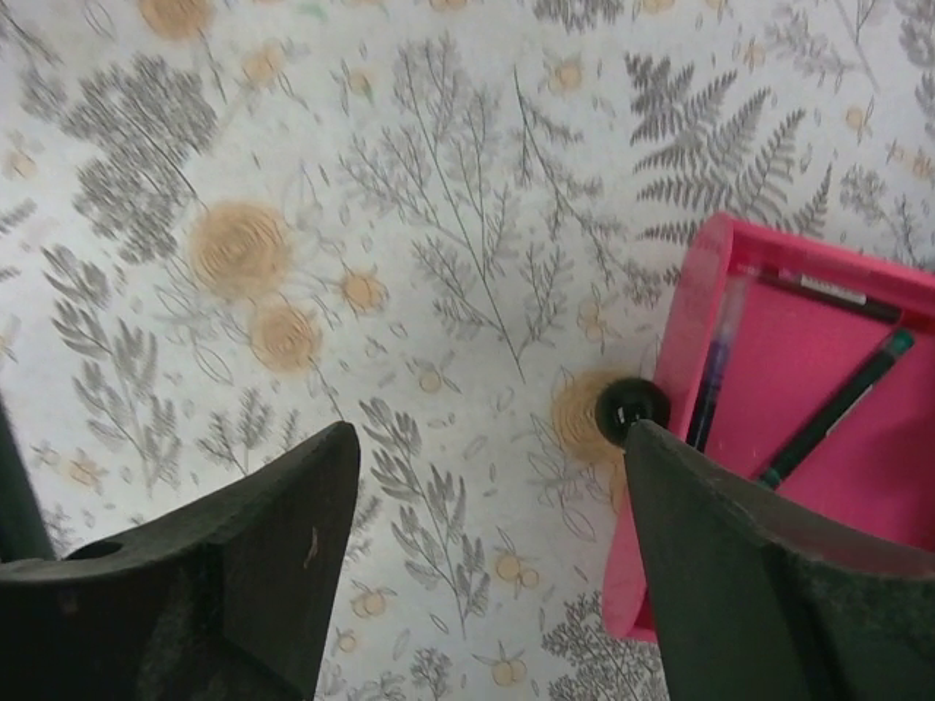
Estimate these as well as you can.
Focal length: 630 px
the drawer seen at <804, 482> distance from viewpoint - 283 mm
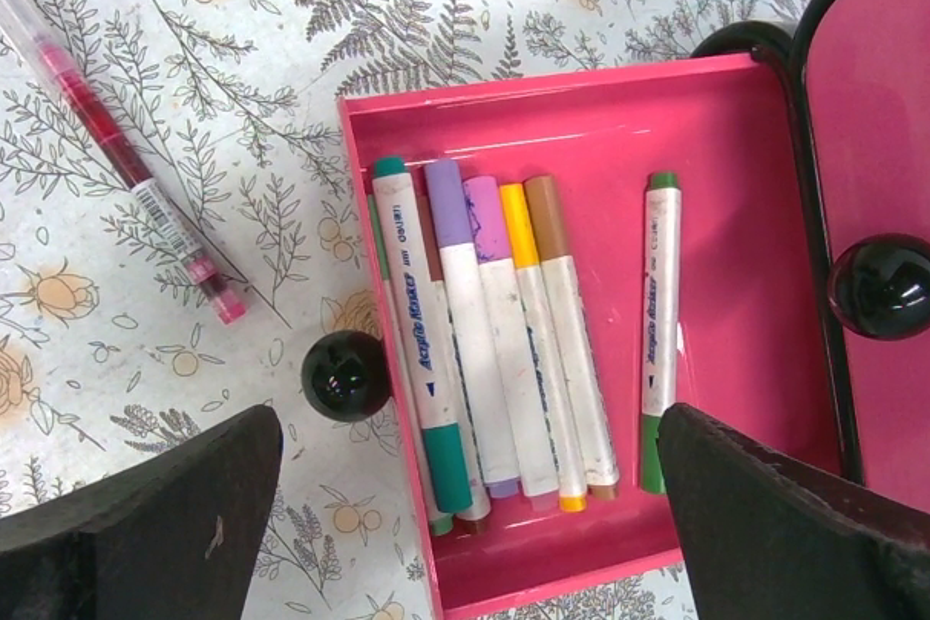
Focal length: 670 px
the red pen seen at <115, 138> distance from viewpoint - 233 mm
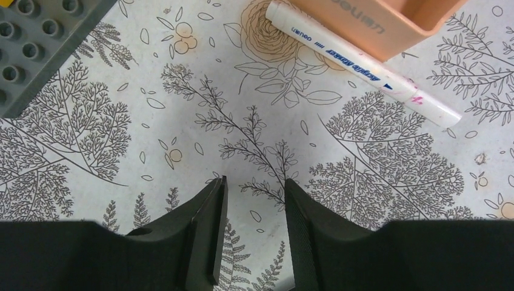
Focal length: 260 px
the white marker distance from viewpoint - 141 mm
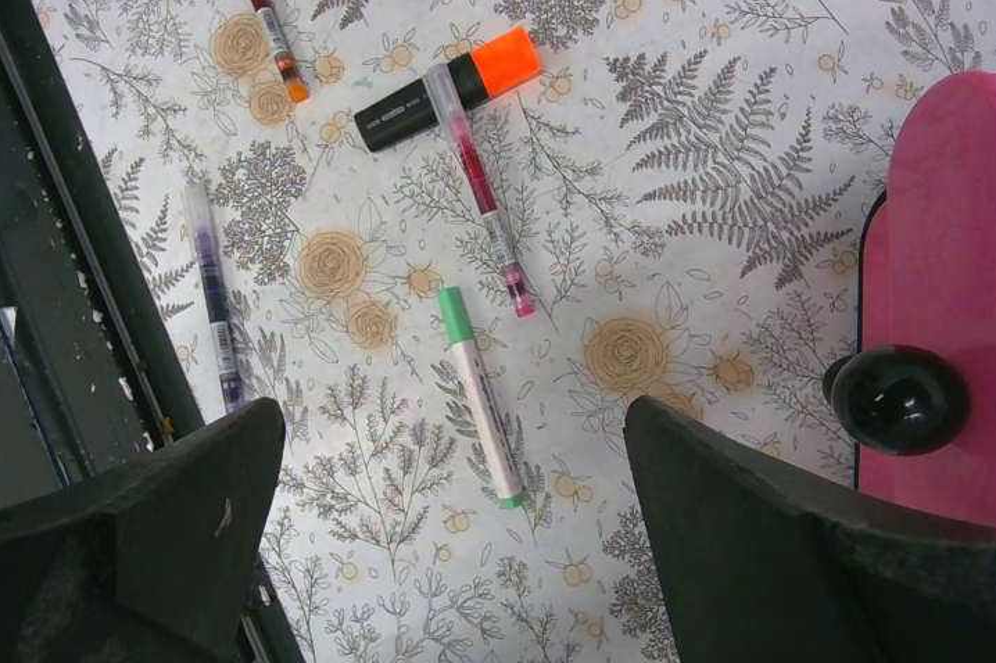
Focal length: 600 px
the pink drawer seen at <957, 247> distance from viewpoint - 155 mm
